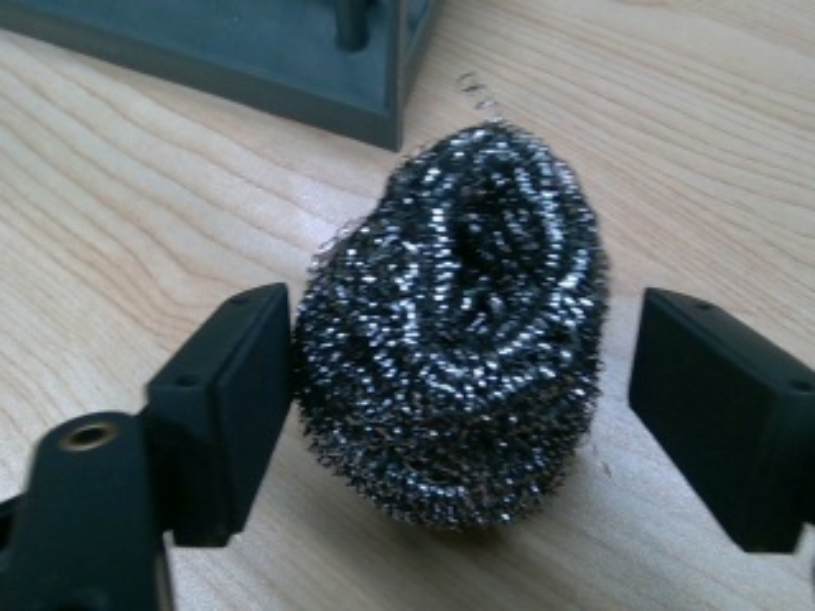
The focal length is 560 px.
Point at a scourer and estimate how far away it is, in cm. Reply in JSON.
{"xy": [452, 304], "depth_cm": 7.9}
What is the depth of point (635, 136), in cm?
16.0
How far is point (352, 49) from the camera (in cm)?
14.8
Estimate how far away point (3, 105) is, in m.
0.163
